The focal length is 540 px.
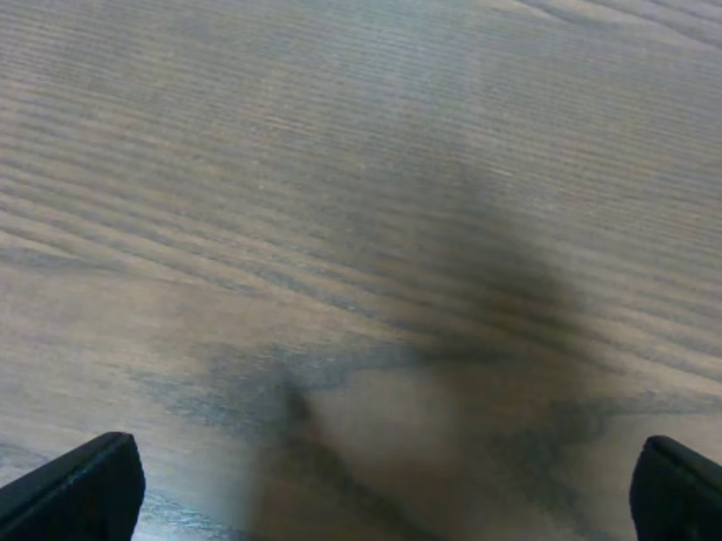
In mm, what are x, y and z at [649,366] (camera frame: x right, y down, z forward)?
(106, 35, 191)

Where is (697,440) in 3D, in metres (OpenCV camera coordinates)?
(0.117, 0.059, 0.180)

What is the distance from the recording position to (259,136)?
0.226 m

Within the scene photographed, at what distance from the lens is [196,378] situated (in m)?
0.183

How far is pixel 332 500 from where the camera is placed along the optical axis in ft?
0.553

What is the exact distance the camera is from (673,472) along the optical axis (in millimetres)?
80

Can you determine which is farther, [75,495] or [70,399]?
[70,399]

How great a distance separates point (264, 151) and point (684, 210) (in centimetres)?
17.8

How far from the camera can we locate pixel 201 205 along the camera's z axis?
211 millimetres

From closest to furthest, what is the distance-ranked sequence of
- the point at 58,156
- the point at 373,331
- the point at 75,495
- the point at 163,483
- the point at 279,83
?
1. the point at 75,495
2. the point at 163,483
3. the point at 373,331
4. the point at 58,156
5. the point at 279,83

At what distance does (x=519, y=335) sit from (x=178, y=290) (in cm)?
12.5

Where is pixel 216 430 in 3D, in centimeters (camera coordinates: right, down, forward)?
(-4.7, 5.2, 17.6)

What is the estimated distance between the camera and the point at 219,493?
0.168m

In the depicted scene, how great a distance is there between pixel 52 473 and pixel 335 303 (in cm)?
12.5

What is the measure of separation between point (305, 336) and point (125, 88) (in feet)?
0.451

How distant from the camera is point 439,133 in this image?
23.2 centimetres

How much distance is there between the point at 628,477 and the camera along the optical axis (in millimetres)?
175

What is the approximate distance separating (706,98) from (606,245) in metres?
0.105

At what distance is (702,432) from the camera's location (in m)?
0.182

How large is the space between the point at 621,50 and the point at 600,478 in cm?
20.4

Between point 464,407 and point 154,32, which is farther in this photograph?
point 154,32

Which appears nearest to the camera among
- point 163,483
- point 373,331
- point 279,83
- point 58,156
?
point 163,483

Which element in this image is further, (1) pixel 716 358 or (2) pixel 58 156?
(2) pixel 58 156
